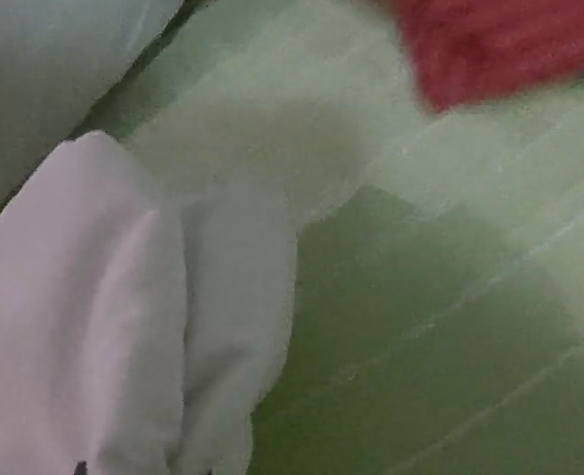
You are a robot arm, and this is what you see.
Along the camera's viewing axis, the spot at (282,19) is 51.1 cm out.
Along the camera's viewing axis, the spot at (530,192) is 31.3 cm out.
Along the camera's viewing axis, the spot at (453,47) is 33.6 cm out.
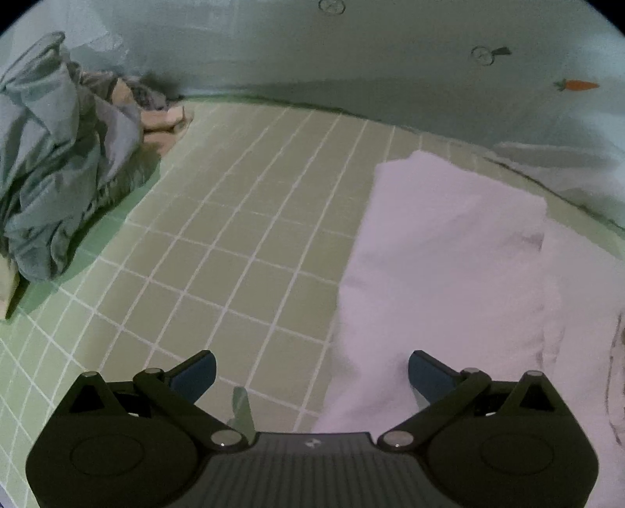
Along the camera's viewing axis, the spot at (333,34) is 25.7 cm out.
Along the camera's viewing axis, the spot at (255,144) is 30.7 cm out.
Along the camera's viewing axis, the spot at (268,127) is 32.9 cm out.
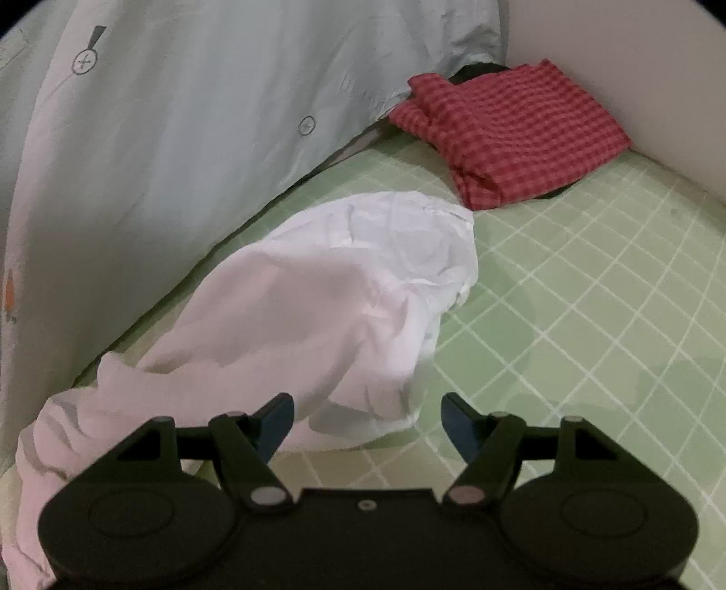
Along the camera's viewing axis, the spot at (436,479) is 17.6 cm out.
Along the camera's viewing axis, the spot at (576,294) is 22.2 cm out.
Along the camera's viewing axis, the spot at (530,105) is 32.4 cm out.
